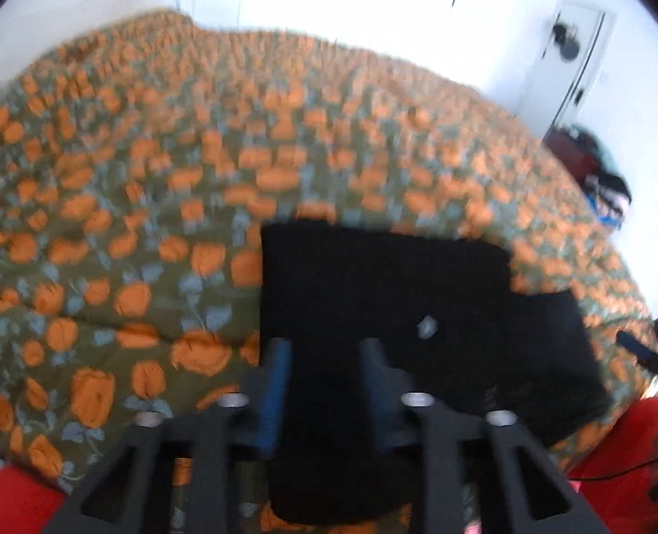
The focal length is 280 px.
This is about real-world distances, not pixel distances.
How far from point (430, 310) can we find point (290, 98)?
49.8 centimetres

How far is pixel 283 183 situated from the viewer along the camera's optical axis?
12.61 inches

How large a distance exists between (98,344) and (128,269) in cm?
7.5

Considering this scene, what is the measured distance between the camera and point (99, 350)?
0.517 ft

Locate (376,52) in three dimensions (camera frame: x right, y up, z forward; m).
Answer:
(0.250, 1.120, 1.148)

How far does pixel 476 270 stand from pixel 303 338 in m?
0.193

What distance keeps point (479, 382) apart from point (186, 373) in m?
0.224

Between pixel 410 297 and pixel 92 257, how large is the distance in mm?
300

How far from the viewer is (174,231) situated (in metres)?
0.245

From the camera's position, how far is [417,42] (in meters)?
1.634

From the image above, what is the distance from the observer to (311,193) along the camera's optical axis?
31.6 centimetres

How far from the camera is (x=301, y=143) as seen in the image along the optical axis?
0.391 metres

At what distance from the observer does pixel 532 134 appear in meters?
0.895

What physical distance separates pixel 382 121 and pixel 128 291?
510 millimetres

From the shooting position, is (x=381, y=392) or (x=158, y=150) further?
(x=158, y=150)

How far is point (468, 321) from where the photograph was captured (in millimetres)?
222

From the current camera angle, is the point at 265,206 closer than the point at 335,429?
No

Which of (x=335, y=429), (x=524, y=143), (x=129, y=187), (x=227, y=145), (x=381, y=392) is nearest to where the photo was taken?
(x=381, y=392)

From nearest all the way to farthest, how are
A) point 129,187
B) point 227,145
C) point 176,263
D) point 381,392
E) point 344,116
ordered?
point 381,392 < point 176,263 < point 129,187 < point 227,145 < point 344,116

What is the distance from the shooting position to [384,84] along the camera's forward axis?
0.707 meters

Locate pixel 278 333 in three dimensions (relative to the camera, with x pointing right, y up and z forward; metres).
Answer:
(-0.036, -0.047, 0.194)

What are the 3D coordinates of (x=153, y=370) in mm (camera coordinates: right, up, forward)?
(-125, -73, 163)

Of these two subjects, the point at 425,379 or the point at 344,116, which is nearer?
the point at 425,379
